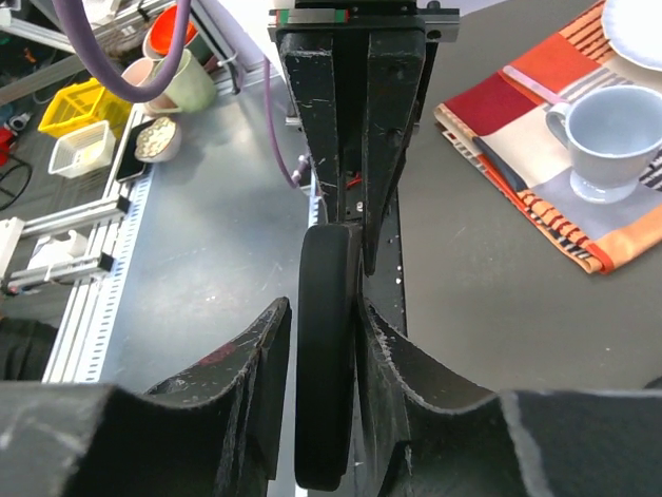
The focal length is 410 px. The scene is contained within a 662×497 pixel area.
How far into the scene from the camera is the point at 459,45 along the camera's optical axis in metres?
0.635

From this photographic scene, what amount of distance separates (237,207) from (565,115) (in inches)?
18.41

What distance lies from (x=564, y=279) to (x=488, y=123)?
228 millimetres

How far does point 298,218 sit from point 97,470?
1.882ft

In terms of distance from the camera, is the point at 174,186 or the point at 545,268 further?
the point at 174,186

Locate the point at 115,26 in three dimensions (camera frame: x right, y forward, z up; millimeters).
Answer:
(-624, 1187, 640)

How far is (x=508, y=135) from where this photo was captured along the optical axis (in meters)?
0.523

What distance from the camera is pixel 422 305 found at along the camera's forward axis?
47.7 cm

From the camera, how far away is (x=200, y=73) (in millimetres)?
789

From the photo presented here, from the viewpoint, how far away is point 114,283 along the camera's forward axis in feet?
2.302

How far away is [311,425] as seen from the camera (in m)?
0.107

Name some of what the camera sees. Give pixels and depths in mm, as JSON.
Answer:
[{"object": "pale blue cup", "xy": [611, 141], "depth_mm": 421}, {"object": "phone", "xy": [328, 362], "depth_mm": 106}]

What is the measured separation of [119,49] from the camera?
123.3 cm

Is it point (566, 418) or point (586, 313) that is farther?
point (586, 313)

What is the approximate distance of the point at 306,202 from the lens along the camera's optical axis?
61.3cm

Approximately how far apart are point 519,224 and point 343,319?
0.425m

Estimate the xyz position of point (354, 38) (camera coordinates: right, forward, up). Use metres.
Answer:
(0.010, 0.166, 0.085)

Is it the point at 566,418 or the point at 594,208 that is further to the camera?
the point at 594,208
